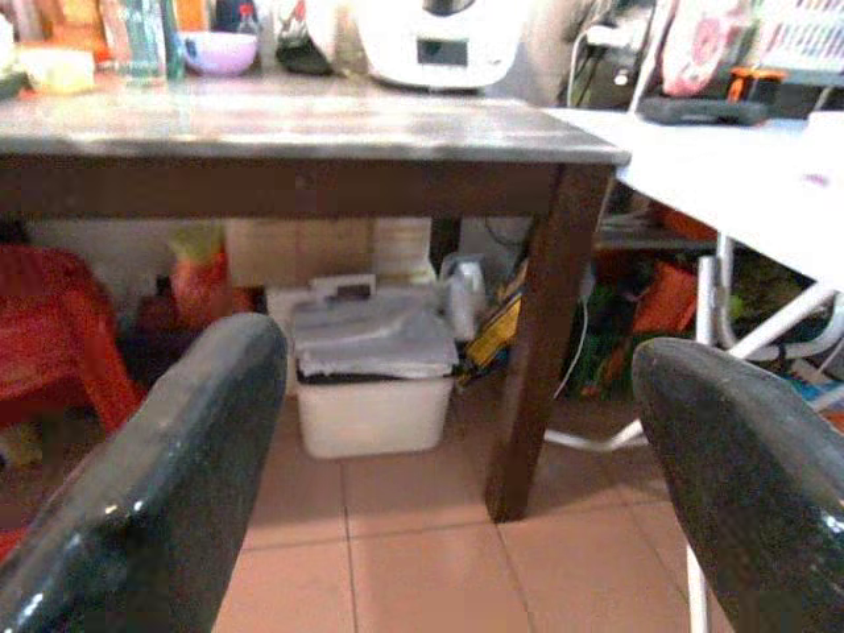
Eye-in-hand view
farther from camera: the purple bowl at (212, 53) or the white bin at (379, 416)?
the white bin
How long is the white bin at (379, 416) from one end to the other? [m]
~0.284 m
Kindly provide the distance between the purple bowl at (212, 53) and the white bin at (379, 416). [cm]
~69.3 cm
